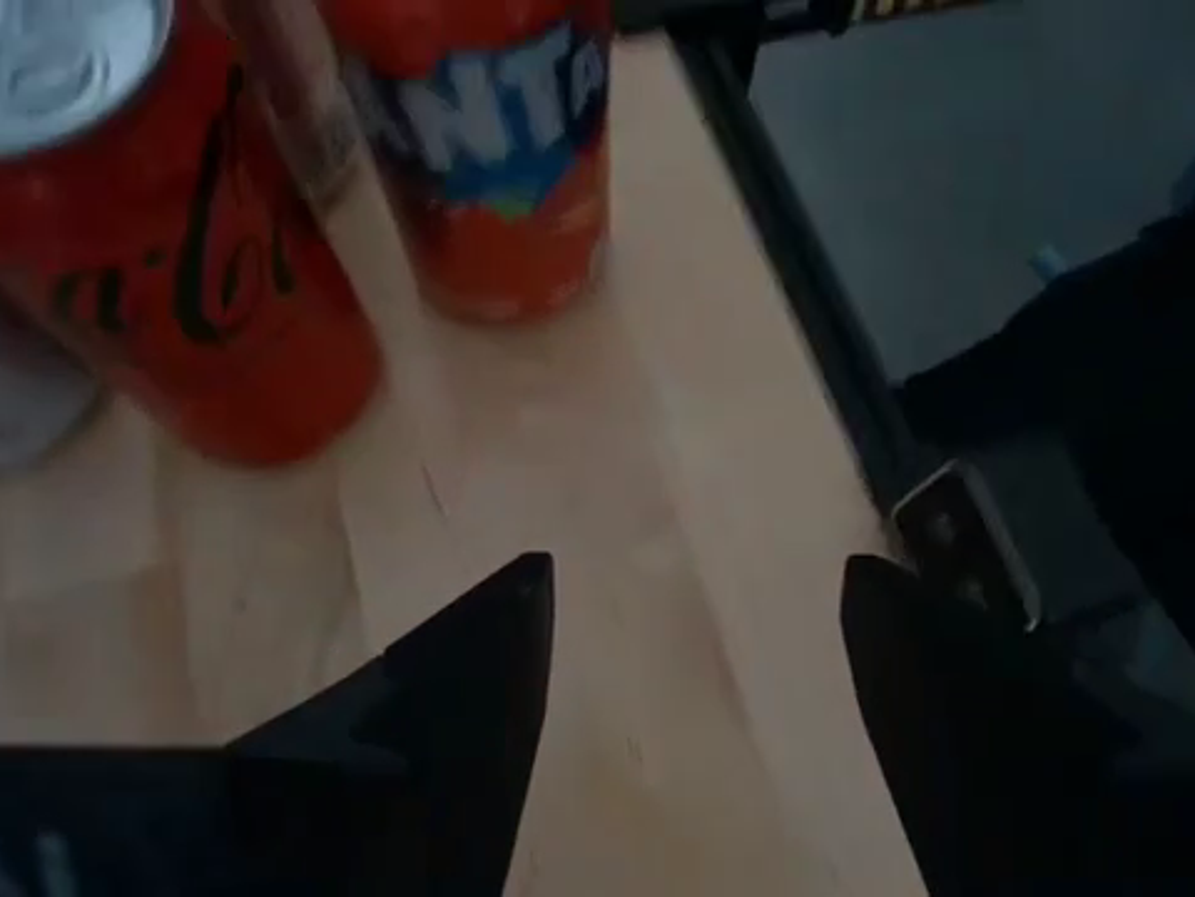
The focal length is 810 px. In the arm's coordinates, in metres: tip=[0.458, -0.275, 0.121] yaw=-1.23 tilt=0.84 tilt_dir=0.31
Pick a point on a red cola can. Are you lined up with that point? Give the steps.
Red cola can: pixel (125, 225)
Going straight down, the gripper lands at: (658, 736)
Gap right in the picture: about -0.099 m
Gap up in the picture: about 0.068 m
Picture right, in the arm's axes = (cos(yaw), sin(yaw)) = (cos(-1.23), sin(-1.23)) = (0.334, -0.942)
Picture up, in the arm's axes = (-sin(yaw), cos(yaw)) = (0.942, 0.334)
Move = gap right * picture right + gap up * picture up = -0.099 * (0.334, -0.942) + 0.068 * (0.942, 0.334) = (0.031, 0.116) m
New position = tip + move = (0.458, -0.275) + (0.031, 0.116) = (0.489, -0.159) m
Distance to move = sqrt(0.031^2 + 0.116^2) = 0.120 m
Lined up (within 0.02 m)? 0.120 >= 0.02, so no
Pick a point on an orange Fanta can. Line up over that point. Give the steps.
Orange Fanta can: pixel (481, 150)
Going straight down, the gripper lands at: (658, 736)
Gap right in the picture: about -0.043 m
Gap up in the picture: about 0.113 m
Picture right, in the arm's axes = (cos(yaw), sin(yaw)) = (cos(-1.23), sin(-1.23)) = (0.334, -0.942)
Picture up, in the arm's axes = (-sin(yaw), cos(yaw)) = (0.942, 0.334)
Move = gap right * picture right + gap up * picture up = -0.043 * (0.334, -0.942) + 0.113 * (0.942, 0.334) = (0.092, 0.078) m
New position = tip + move = (0.458, -0.275) + (0.092, 0.078) = (0.550, -0.197) m
Distance to move = sqrt(0.092^2 + 0.078^2) = 0.121 m
Lined up before moving (within 0.02 m)? 0.121 >= 0.02, so no
